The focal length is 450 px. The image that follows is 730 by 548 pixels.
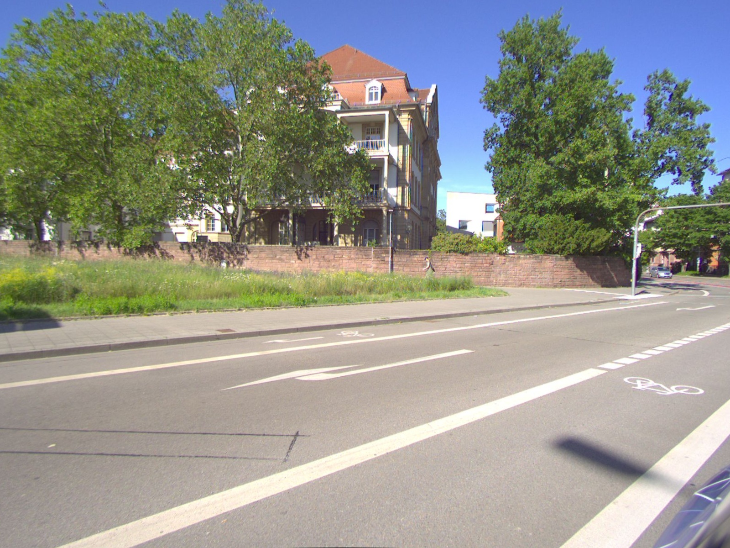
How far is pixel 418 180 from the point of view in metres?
49.4

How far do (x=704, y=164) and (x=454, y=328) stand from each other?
1169 inches

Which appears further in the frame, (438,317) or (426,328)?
(438,317)

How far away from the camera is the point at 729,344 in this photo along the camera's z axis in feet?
32.5

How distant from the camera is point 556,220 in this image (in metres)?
33.3

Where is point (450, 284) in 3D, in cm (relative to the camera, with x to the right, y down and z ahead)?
(406, 46, 2183)

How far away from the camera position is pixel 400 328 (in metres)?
11.4

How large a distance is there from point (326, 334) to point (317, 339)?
646 millimetres

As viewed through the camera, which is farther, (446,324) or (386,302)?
(386,302)

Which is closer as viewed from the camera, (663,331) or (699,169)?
(663,331)

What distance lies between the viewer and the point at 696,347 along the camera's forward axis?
9.28 meters

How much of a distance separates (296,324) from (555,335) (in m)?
6.02

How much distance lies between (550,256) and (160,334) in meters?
29.1

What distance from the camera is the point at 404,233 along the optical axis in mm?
42339

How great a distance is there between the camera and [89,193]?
104ft

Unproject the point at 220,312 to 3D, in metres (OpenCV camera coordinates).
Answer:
(-3.87, 0.98, 11.98)

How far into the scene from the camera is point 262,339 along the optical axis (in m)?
9.24

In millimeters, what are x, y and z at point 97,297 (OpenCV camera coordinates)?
(-6555, 563, 10815)

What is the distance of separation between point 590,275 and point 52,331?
34114 mm

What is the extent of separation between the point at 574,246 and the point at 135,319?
98.8 ft

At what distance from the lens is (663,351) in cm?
878

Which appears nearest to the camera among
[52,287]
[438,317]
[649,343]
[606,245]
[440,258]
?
[649,343]

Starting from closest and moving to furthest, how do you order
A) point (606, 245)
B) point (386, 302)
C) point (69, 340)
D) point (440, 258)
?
1. point (69, 340)
2. point (386, 302)
3. point (440, 258)
4. point (606, 245)
